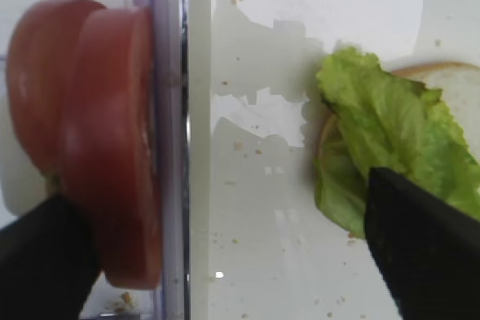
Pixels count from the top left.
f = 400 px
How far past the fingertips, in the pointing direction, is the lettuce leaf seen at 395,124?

29 mm

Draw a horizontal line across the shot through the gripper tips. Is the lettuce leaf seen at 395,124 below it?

no

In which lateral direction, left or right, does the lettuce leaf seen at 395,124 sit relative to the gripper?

right

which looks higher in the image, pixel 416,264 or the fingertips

the fingertips

